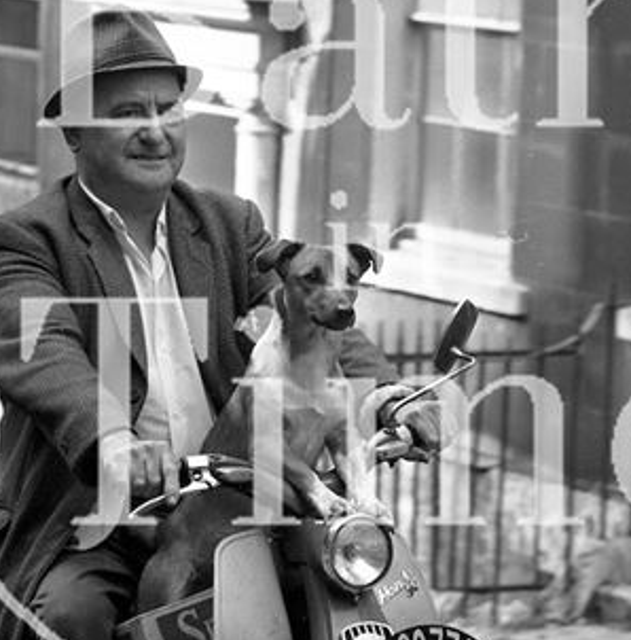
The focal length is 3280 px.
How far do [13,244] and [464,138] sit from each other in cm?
972

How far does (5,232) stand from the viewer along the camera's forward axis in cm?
659

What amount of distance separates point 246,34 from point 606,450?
11.8 feet

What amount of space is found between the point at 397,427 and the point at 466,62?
9.84 m

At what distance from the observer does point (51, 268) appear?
260 inches

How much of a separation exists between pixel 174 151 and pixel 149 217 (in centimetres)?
16

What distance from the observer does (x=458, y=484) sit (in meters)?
15.7

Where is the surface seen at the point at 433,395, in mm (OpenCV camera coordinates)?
(235, 150, 6542)

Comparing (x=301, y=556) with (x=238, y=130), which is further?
(x=238, y=130)

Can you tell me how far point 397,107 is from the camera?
16451mm

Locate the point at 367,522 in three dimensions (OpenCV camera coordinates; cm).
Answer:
(10, 38, 618)

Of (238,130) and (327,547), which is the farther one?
(238,130)

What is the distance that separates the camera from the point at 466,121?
16.1 metres

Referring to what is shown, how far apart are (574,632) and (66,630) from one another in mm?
6874

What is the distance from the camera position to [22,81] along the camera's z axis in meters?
20.1

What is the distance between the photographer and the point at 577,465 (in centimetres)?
1518

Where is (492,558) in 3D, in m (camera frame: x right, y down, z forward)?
(0.80, 1.08, 14.92)

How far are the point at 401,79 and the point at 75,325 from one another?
9998 millimetres

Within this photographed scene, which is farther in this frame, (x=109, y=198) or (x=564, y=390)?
(x=564, y=390)

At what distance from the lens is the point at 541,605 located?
13485 mm

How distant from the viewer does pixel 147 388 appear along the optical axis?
6565mm
